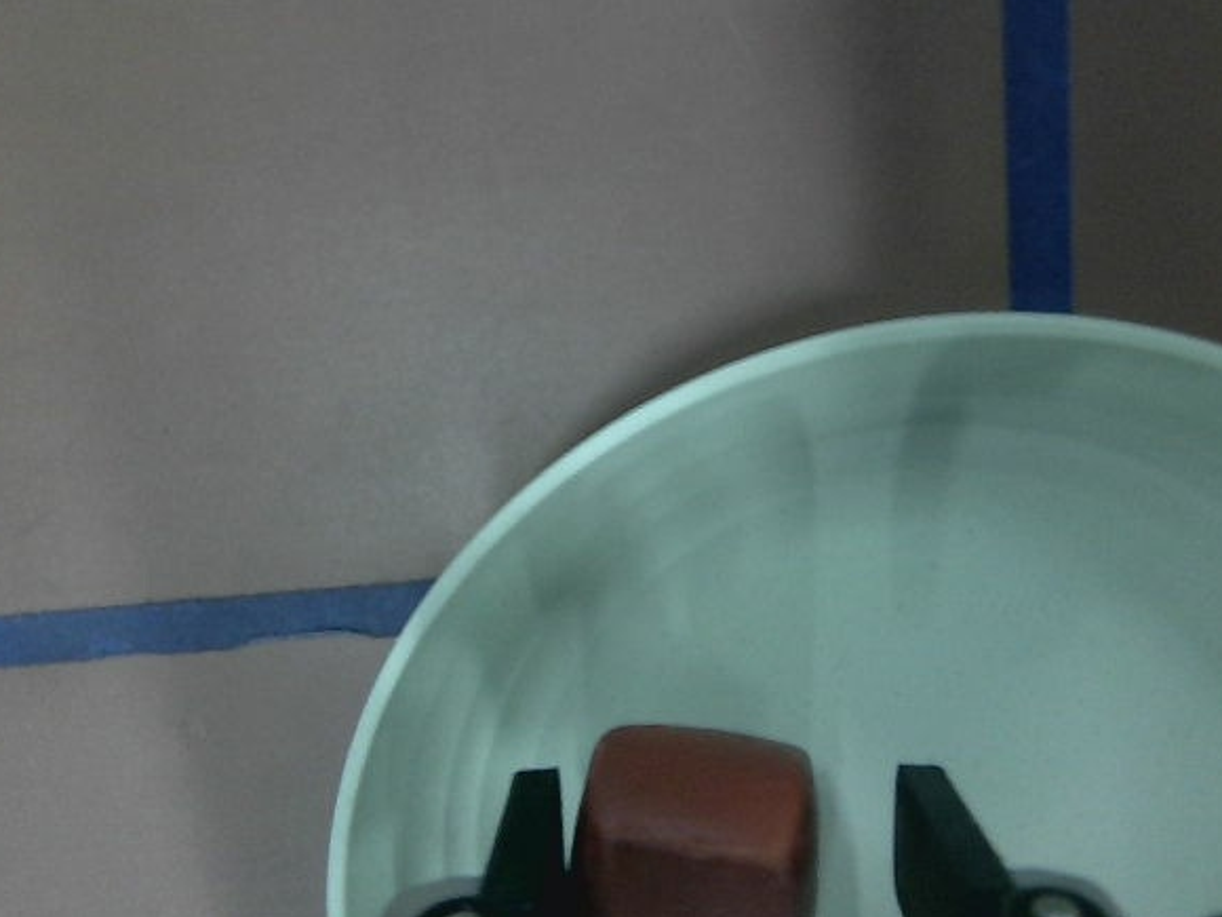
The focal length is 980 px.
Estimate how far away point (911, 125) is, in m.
0.152
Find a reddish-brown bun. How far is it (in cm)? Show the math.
Location: (698, 842)
Edges: (574, 849), (816, 860)
Span in pixels = sqrt((816 - 574)^2 + (860 - 849)^2) = 242 px
Physical span: about 3.3 cm
Depth = focal length * physical span / span in pixels = 980 * 3.3 / 242 = 13.4 cm
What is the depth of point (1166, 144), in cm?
15.1
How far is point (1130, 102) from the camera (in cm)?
15.0
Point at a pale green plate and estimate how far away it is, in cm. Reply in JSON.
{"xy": [1022, 517], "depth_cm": 15.8}
